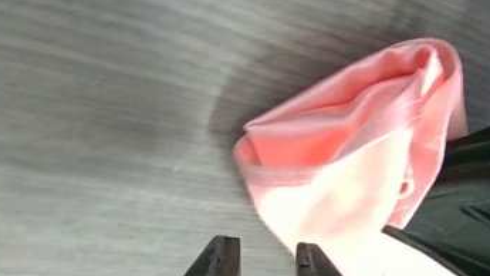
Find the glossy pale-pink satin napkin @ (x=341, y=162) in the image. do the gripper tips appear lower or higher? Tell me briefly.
In the image, the gripper tips appear lower than the glossy pale-pink satin napkin @ (x=341, y=162).
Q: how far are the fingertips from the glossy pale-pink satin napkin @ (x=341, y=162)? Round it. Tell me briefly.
My estimate: 4 centimeters.
